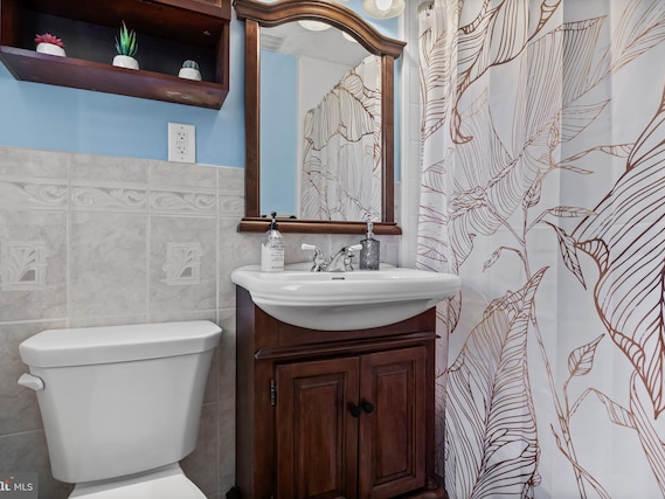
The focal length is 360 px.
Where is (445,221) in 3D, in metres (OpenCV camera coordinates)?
(0.42, -0.11, 1.34)

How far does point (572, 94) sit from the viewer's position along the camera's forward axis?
2.95ft

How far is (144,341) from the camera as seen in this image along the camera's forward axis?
925 mm

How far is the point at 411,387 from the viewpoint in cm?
115

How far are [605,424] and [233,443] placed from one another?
3.58ft

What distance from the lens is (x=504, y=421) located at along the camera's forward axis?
1.07 m

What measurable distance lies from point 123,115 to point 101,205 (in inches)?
11.5

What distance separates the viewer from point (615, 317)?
0.82 m

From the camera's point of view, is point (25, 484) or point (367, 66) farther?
point (367, 66)

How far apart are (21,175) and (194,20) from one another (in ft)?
2.21

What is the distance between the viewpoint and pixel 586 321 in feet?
2.89

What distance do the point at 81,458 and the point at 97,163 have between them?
32.1 inches

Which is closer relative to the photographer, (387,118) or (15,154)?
(15,154)

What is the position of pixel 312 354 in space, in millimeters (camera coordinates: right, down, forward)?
(-57, 299, 1016)

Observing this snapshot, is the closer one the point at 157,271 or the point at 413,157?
the point at 157,271

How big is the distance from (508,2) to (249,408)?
141 centimetres

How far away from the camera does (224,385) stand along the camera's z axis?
1.22 m

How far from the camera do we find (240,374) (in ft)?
3.81

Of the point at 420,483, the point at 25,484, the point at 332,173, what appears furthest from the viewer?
the point at 332,173

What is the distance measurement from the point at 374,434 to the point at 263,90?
1.21 metres

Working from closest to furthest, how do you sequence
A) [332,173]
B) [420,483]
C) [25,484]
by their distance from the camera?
[25,484] < [420,483] < [332,173]

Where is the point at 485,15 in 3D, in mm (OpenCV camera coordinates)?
(488, -746, 1143)

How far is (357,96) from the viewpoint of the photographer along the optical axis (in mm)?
1479
